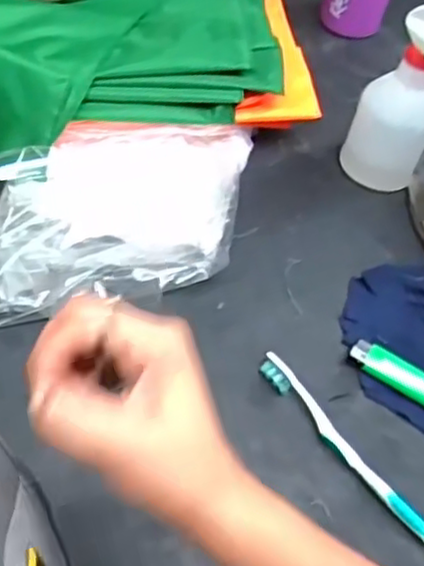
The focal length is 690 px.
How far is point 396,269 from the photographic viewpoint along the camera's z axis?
0.637m

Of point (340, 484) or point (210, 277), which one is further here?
point (210, 277)

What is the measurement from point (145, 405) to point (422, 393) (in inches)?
12.60

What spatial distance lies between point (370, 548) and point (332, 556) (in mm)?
188

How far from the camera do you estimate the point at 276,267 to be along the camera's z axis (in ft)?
2.073

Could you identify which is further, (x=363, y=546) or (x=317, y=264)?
(x=317, y=264)

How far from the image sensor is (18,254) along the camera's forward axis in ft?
1.874

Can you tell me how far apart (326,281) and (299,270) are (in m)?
0.026

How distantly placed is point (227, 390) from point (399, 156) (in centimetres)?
30.1

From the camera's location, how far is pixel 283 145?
0.739 m

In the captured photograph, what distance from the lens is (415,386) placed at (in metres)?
0.548

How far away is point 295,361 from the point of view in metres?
0.564

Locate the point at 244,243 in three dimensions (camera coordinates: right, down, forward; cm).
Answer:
(3.0, -3.7, 64.3)

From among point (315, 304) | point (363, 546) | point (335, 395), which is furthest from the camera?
point (315, 304)

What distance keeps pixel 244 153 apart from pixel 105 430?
0.463 m

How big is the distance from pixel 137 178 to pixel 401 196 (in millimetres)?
267

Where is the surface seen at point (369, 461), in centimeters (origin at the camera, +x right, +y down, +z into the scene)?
(11.6, 13.0, 52.9)

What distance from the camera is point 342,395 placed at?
1.831 feet

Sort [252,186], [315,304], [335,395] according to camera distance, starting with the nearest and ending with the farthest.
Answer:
[335,395] → [315,304] → [252,186]

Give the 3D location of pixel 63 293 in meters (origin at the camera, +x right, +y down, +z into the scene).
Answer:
(-0.119, 0.008, 0.549)

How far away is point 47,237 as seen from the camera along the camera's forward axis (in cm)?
58.7

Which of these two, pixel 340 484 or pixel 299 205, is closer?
pixel 340 484

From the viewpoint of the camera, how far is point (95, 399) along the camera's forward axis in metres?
0.285
